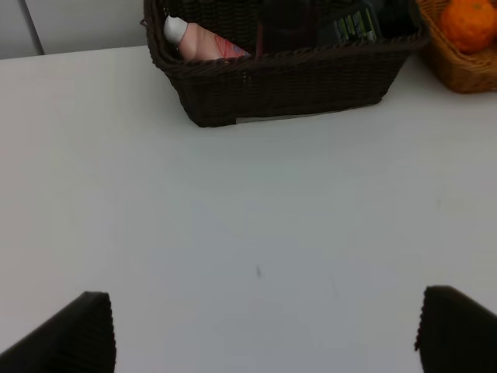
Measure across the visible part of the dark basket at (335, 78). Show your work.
Actual size ≈ 26.3 cm
Opposite edges: (154, 63), (403, 63)
Apparent size = 403 - 154 = 249 px
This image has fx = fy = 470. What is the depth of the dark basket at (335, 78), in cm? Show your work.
Distance from the camera = focal length · actual size / apparent size = 470 · 26.3 / 249 = 49.6 cm
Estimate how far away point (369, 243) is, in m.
0.445
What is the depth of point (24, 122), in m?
0.543
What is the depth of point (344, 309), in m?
0.402
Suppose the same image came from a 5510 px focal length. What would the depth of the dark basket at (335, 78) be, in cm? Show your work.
Distance from the camera = focal length · actual size / apparent size = 5510 · 26.3 / 249 = 582.0 cm
